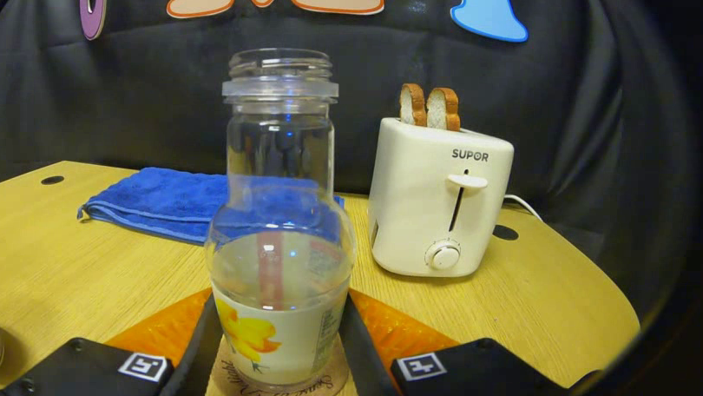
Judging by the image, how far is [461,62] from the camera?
33.3 cm

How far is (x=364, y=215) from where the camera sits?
37.0 cm

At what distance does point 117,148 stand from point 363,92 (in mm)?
455

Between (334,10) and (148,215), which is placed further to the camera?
(334,10)

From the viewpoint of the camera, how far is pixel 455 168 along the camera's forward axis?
0.645 feet

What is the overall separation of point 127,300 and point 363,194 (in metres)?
0.36

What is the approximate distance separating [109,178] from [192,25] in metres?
0.34

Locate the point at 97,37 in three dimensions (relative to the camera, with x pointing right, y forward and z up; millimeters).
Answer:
(-433, 254, 326)

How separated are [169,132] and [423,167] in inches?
15.49

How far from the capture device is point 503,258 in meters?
0.29

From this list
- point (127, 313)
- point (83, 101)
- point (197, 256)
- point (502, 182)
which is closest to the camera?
point (127, 313)

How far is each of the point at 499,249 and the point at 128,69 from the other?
0.63m

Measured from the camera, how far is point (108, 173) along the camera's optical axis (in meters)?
0.37

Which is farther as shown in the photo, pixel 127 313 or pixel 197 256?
pixel 197 256

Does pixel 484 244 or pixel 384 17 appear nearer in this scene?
pixel 484 244

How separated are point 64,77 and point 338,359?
700mm

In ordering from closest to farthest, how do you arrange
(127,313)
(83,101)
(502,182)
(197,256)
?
(127,313)
(502,182)
(197,256)
(83,101)

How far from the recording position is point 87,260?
0.535ft

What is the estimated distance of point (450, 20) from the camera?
0.999ft

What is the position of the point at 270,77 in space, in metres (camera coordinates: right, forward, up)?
(-0.021, 0.069, 0.038)

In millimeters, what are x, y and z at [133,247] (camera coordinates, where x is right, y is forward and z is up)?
(-206, 206, -62)

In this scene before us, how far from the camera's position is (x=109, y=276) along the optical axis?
158 millimetres

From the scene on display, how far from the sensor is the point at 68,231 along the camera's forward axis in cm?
18.8
